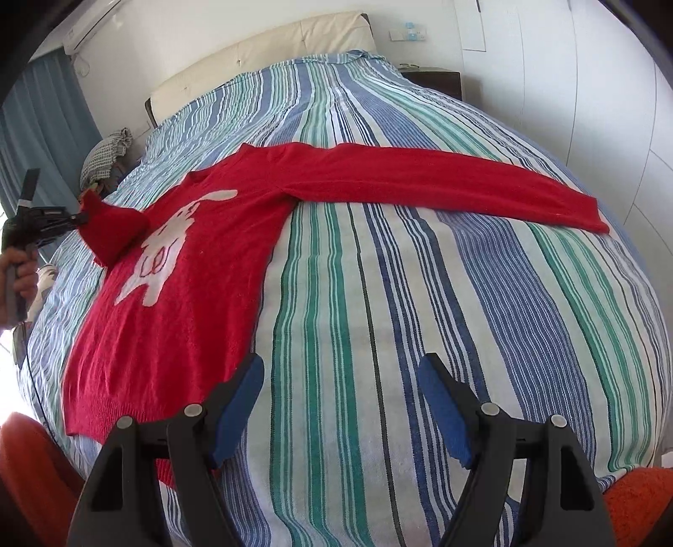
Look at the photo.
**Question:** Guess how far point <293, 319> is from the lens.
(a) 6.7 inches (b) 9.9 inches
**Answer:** a

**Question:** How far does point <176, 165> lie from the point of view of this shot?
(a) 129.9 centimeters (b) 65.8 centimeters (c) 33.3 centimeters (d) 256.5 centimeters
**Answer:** b

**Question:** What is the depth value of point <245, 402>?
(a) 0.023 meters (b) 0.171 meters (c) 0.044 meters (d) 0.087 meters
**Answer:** d

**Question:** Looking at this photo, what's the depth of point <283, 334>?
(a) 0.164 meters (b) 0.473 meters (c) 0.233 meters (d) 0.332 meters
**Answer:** a

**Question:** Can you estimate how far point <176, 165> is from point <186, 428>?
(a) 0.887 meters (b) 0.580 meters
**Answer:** a

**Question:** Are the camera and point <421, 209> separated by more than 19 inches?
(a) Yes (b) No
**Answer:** b

